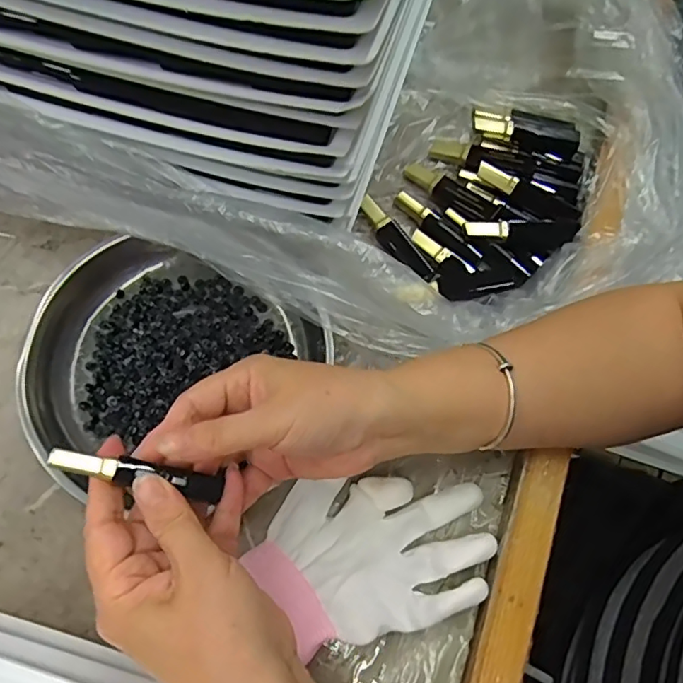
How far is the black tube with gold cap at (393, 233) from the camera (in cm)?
42.3
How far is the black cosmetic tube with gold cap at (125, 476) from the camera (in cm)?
27.0
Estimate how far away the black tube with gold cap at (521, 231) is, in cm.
40.5
